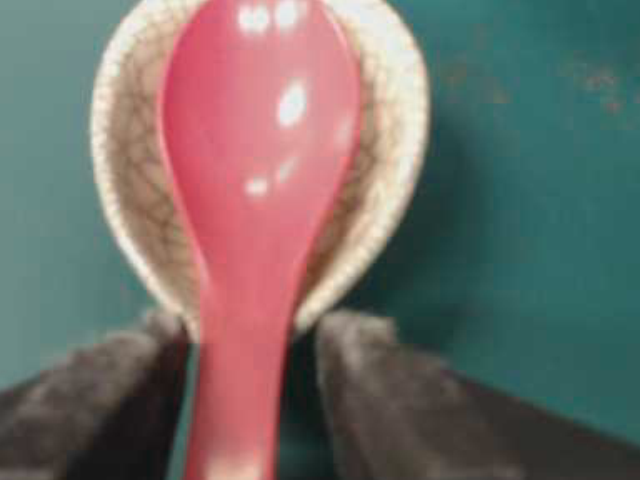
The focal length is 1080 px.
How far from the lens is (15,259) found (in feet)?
0.72

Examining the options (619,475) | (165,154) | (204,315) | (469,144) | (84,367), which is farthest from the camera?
(469,144)

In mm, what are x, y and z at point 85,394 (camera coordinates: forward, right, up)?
(115, -25, -17)

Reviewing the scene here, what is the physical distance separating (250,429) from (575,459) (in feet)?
0.24

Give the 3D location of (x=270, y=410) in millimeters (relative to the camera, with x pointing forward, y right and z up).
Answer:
(165, -8, -26)

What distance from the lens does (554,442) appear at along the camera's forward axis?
0.10 meters

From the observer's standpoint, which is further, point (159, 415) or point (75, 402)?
point (159, 415)

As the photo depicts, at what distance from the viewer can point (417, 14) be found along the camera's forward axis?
26.3 centimetres

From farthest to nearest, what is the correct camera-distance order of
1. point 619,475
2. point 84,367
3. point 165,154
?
point 165,154
point 84,367
point 619,475

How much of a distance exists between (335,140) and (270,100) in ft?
0.06

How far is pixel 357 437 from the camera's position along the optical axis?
0.14 m

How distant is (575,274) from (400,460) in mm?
119

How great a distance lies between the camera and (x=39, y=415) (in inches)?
4.21

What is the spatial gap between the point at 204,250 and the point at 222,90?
3.9 centimetres

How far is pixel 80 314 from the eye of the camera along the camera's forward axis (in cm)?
21.2

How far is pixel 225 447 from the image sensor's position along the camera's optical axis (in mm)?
161

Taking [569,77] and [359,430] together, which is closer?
[359,430]

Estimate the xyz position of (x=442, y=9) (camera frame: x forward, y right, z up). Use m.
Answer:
(0.264, 0.029, 0.055)

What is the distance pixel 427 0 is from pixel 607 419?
11.3 cm

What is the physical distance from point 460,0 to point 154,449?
0.16 metres

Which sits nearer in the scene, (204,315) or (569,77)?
(204,315)

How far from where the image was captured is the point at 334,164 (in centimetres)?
20.5

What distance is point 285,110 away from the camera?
215 millimetres
